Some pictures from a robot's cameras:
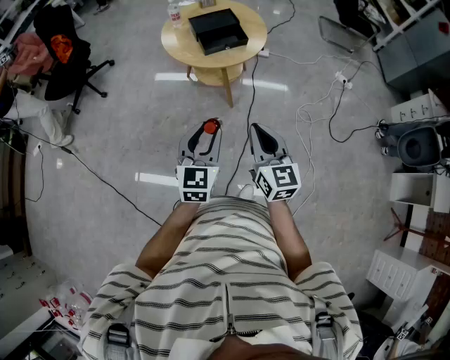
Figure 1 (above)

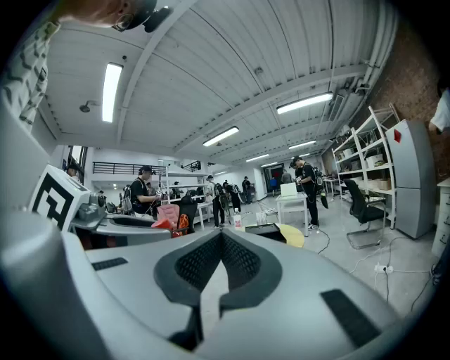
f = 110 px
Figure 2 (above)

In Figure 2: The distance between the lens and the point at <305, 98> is 141 centimeters.
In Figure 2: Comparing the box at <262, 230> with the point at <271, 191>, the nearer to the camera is the box at <262, 230>.
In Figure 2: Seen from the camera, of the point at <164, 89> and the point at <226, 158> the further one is the point at <226, 158>.
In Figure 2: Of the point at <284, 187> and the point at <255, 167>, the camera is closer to the point at <284, 187>.
